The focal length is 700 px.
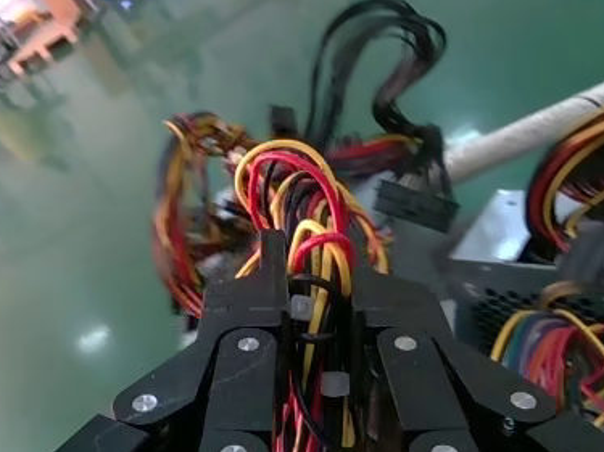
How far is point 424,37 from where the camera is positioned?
43.0 centimetres

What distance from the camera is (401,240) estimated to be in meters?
0.440

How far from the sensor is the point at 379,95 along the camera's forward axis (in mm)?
498

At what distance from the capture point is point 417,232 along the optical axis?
0.440 meters

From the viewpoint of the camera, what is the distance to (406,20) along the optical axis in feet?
1.413

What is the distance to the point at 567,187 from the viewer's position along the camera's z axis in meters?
0.361

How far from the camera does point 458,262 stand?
1.244ft

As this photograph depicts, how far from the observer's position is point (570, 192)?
36.0 centimetres

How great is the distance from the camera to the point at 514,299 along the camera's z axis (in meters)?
0.369
